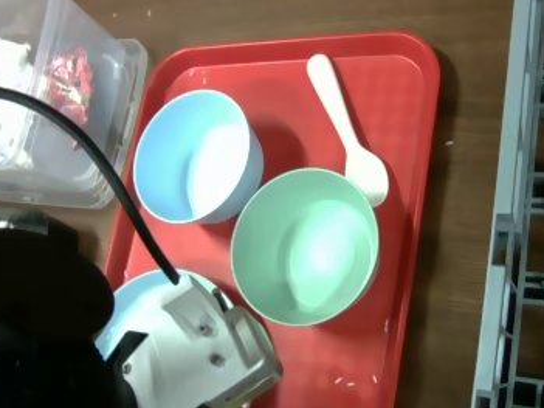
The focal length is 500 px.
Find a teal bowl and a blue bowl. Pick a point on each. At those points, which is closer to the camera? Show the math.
Teal bowl: pixel (304, 242), depth ≈ 42.3 cm
Blue bowl: pixel (196, 159), depth ≈ 47.6 cm
Compare the depths: 42.3 < 47.6
Closer: teal bowl
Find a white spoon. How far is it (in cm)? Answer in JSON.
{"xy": [366, 169], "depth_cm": 41.0}
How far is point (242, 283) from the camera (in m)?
0.393
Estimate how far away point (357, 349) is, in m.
0.391
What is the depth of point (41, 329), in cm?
17.7
